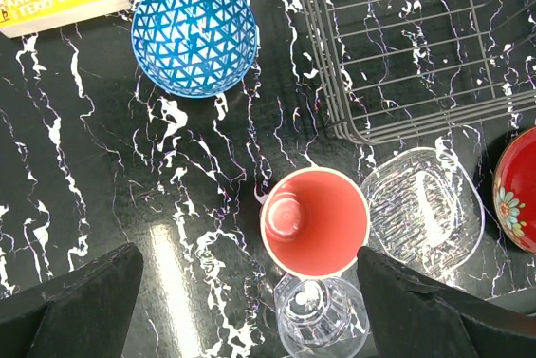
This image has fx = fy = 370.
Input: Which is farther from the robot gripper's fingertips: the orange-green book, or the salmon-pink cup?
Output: The orange-green book.
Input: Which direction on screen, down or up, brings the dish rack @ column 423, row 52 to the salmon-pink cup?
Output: Down.
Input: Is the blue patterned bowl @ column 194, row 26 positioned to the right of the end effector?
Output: No.
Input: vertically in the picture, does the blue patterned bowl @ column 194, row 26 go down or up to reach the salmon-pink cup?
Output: Down.
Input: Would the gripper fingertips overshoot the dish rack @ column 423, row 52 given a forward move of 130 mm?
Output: No.
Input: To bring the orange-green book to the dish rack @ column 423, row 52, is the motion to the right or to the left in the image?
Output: Right.
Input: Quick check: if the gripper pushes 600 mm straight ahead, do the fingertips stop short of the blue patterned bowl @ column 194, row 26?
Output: No.
